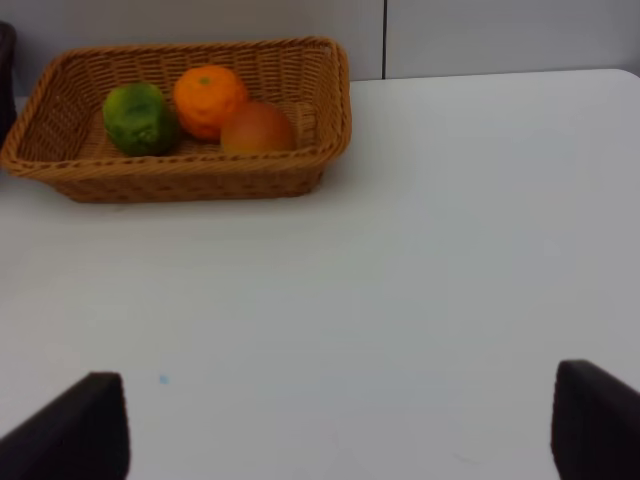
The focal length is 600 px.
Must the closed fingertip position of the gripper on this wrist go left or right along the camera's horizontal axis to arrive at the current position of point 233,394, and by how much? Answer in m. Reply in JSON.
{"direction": "left", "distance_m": 0.062}

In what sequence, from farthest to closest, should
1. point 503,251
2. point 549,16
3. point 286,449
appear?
point 549,16
point 503,251
point 286,449

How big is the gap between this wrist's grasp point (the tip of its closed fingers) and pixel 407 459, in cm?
27.9

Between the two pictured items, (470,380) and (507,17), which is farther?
(507,17)

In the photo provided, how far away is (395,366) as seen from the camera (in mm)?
420

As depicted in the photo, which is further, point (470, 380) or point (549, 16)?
point (549, 16)

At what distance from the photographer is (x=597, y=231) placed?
49.4cm

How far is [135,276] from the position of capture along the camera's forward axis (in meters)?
0.493

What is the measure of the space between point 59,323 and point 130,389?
0.294 ft

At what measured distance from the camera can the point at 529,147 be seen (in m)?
0.571

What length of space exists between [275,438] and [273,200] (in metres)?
0.227

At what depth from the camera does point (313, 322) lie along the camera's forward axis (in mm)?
449

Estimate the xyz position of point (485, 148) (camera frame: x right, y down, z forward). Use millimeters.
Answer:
(159, -91, 575)

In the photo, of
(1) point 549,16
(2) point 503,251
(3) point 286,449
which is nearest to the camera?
(3) point 286,449

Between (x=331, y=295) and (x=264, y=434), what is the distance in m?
0.120

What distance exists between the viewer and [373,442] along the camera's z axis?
0.383 meters

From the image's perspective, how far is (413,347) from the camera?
42.9 cm

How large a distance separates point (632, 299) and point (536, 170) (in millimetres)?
153

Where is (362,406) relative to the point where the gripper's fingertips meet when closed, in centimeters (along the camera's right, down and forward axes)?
(2.5, 7.7, 28.1)

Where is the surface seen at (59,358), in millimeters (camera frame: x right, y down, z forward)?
(-188, 83, 444)

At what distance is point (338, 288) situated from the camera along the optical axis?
470 mm

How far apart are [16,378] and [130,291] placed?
0.100 m

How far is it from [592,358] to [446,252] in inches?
5.19

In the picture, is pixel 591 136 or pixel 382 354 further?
pixel 591 136

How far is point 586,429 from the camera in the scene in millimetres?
105

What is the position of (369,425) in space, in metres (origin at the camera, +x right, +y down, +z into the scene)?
(0.033, 0.117, 0.392)

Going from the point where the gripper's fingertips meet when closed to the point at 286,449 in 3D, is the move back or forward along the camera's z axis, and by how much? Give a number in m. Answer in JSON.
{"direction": "forward", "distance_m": 0.265}
